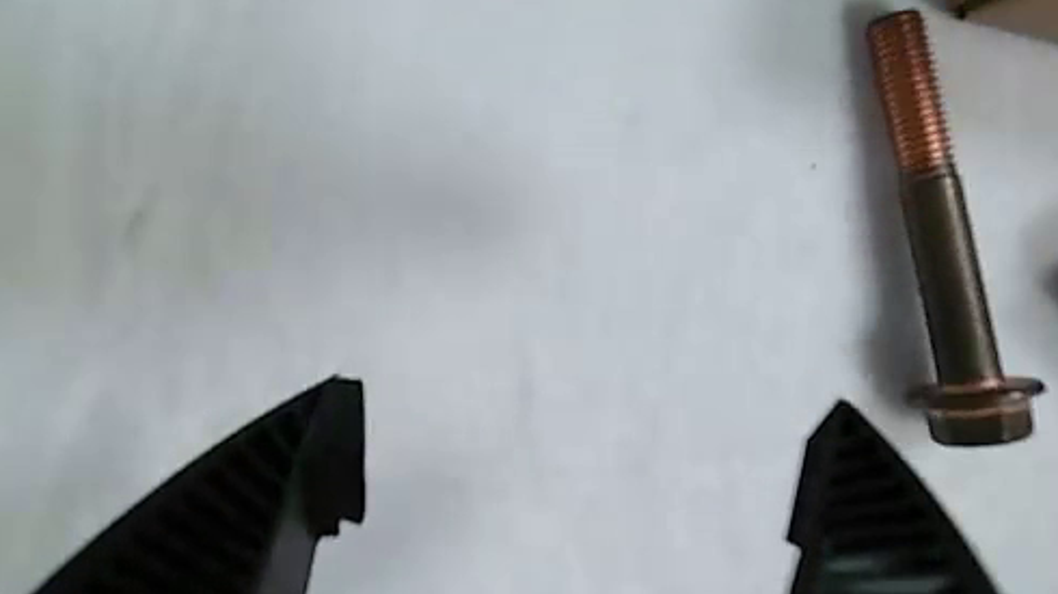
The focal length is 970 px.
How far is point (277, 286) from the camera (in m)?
0.171
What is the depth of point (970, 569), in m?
0.094
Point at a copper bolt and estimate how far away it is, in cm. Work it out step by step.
Location: (942, 240)
Edges: (870, 63), (994, 443)
Apparent size = √((994 - 870)² + (443 - 63)²) = 400 px
Real size ≈ 6.7 cm
Depth = focal length · real size / apparent size = 970 · 6.7 / 400 = 16.2 cm
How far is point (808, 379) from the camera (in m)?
0.171
